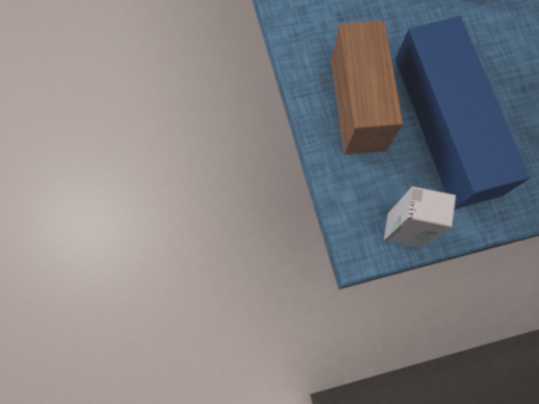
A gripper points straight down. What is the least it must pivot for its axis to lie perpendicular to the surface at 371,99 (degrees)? 0
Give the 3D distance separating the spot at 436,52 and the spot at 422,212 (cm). 14.6
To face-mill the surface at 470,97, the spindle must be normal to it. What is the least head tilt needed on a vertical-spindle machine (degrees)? 0
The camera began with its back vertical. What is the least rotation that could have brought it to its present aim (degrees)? 74
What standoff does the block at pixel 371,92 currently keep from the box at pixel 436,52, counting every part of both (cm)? 2.1
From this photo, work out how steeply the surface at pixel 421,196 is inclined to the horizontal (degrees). 0
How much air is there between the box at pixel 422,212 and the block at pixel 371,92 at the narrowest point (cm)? 5.5
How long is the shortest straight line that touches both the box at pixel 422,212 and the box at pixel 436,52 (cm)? 2.6
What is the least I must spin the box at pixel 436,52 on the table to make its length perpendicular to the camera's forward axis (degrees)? 75
